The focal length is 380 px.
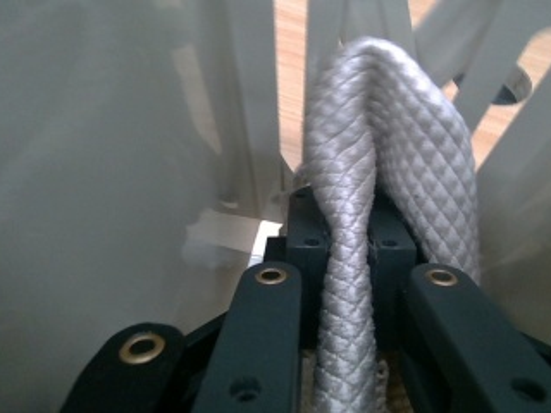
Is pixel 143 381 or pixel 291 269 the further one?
pixel 291 269

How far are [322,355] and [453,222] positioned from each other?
0.144 feet

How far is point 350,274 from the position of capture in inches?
3.06

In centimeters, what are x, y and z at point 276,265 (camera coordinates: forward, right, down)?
(7.6, 0.0, 1.2)

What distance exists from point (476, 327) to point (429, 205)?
0.038 meters

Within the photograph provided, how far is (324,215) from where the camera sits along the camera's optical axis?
9.1cm

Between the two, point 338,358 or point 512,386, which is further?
point 338,358

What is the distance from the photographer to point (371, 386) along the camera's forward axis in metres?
0.073

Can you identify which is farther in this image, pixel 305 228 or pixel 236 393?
pixel 305 228

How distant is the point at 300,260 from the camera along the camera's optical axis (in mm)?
79

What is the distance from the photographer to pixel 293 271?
0.074 metres

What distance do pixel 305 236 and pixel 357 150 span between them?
0.025 m

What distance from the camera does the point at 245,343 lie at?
2.22 inches

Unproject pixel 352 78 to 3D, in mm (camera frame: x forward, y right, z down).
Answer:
(88, 18, -31)

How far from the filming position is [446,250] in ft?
0.291

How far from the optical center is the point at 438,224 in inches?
3.46

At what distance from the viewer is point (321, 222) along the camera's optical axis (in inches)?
3.49

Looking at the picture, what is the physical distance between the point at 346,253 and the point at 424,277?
0.017 metres

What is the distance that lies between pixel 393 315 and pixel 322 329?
16 millimetres

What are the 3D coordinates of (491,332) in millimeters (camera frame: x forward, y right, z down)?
(55, 33, 19)

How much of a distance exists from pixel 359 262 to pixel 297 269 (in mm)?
15
